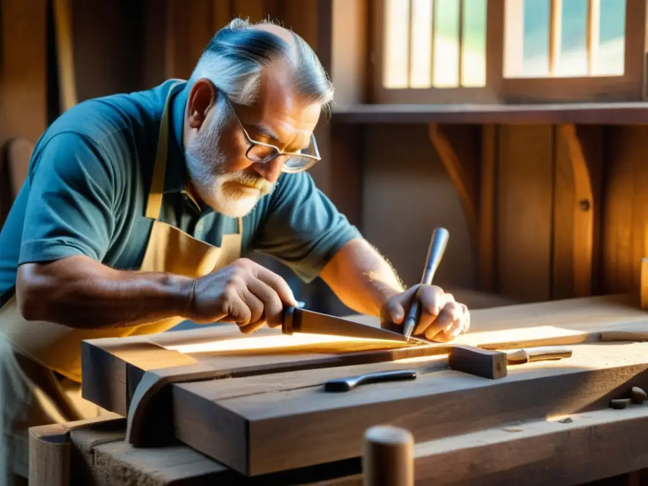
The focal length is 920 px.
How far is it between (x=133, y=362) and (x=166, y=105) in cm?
98

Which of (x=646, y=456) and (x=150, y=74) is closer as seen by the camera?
(x=646, y=456)

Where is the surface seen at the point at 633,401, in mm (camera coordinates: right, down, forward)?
(623, 320, 1857)

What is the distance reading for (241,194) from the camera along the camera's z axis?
2479 mm

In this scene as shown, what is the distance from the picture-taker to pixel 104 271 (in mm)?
2127

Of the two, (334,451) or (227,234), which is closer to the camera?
(334,451)

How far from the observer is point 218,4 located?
4375 mm

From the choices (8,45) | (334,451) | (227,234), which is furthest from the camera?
(8,45)

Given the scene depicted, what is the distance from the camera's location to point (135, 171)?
2424 mm

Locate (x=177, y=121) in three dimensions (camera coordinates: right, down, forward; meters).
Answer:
(-0.40, -0.33, 2.53)

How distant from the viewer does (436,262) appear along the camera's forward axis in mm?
2479

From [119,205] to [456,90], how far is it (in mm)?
1505

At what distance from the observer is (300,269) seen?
2922mm

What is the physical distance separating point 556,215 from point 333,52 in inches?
44.2

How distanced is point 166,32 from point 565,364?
337 cm

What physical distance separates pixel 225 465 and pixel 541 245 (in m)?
1.88

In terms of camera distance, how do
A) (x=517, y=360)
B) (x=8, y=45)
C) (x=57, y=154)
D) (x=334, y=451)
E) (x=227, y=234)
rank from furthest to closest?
(x=8, y=45)
(x=227, y=234)
(x=57, y=154)
(x=517, y=360)
(x=334, y=451)

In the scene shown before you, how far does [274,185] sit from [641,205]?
1147 millimetres

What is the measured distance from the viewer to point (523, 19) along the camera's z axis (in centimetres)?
322

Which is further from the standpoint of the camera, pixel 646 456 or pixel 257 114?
pixel 257 114

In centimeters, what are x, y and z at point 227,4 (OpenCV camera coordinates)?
(-45, -112, 433)

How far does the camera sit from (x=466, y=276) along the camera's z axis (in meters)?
3.43

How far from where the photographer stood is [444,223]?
3.50 meters
